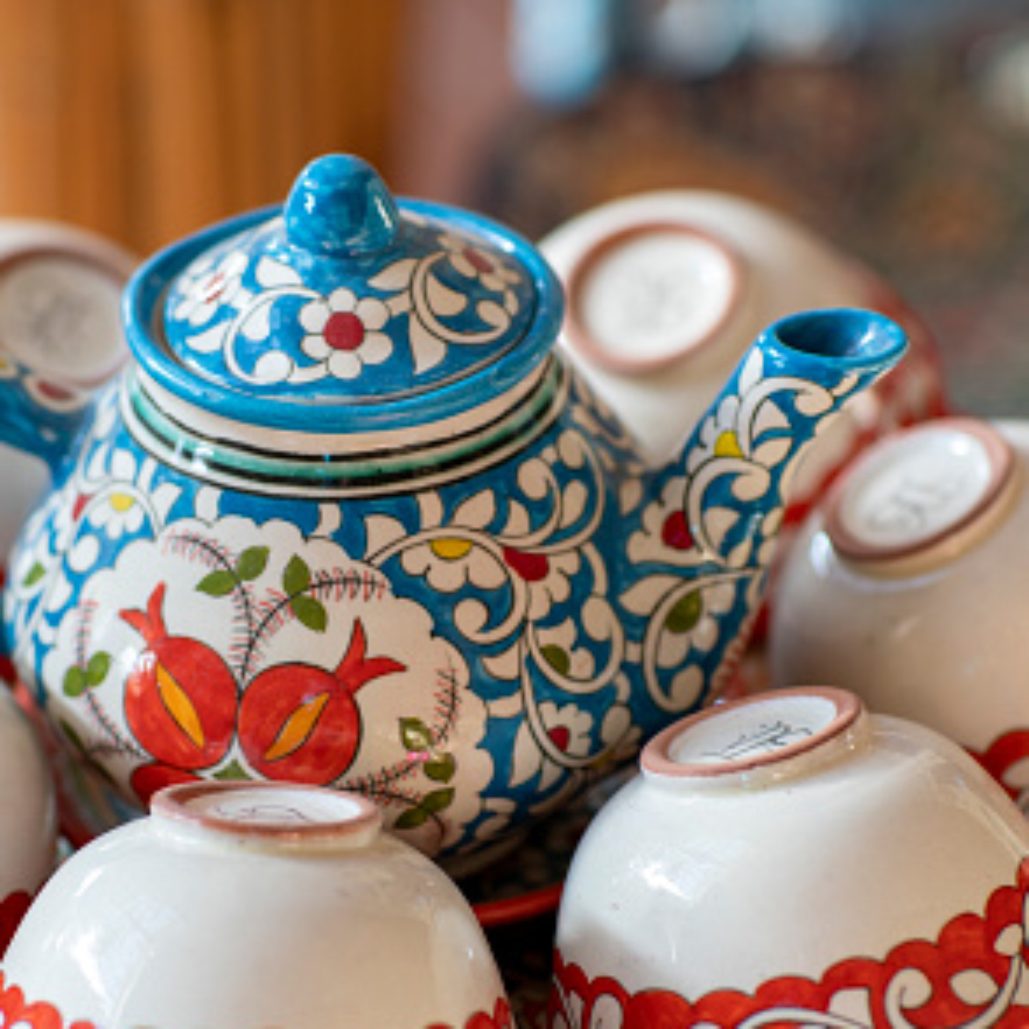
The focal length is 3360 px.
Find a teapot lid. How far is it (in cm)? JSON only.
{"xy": [344, 309], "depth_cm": 62.4}
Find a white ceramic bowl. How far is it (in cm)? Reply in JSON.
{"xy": [803, 922], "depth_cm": 58.9}
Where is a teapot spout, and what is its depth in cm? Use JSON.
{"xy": [771, 428], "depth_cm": 63.9}
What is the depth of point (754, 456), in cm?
64.4
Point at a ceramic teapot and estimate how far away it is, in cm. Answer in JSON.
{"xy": [355, 516], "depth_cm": 62.5}
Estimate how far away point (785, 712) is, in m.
0.630
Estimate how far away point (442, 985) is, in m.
0.583
